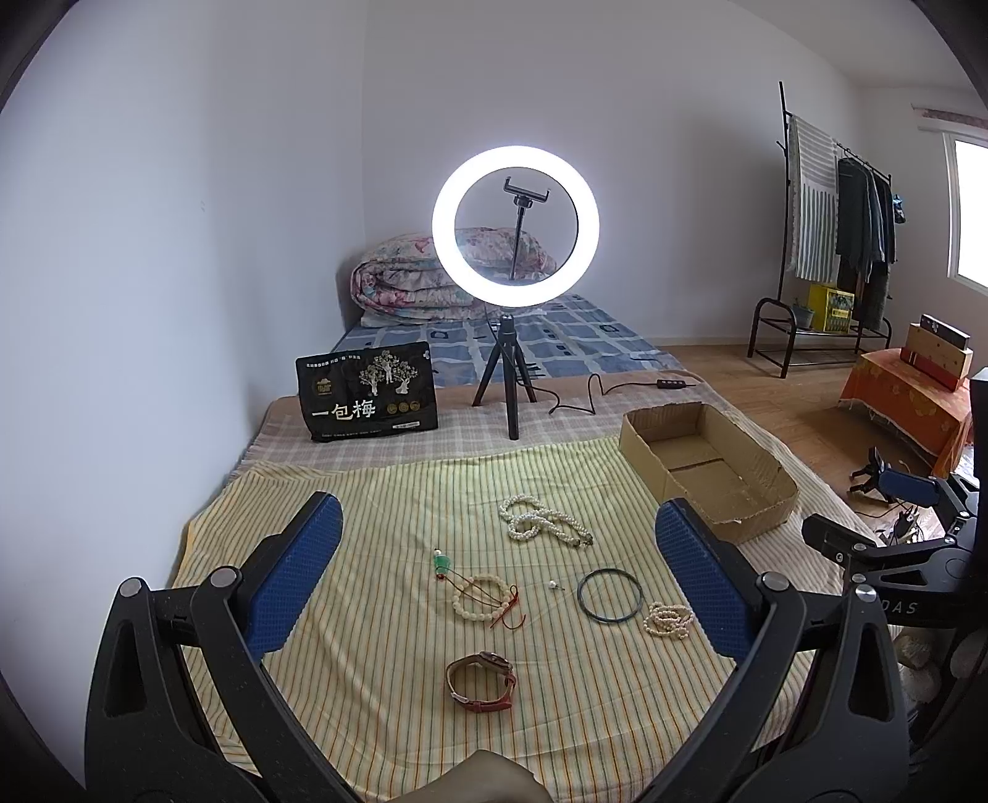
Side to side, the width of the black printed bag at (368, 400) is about 15 cm.
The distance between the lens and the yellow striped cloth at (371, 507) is 47 cm.
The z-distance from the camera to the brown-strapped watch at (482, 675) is 27 cm.
